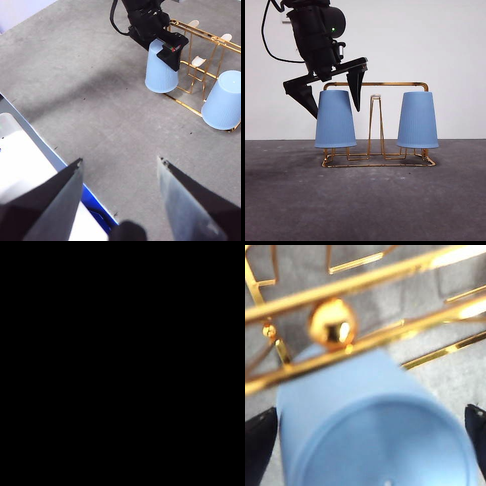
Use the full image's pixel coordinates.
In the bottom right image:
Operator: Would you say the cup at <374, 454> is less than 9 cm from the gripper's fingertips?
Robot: yes
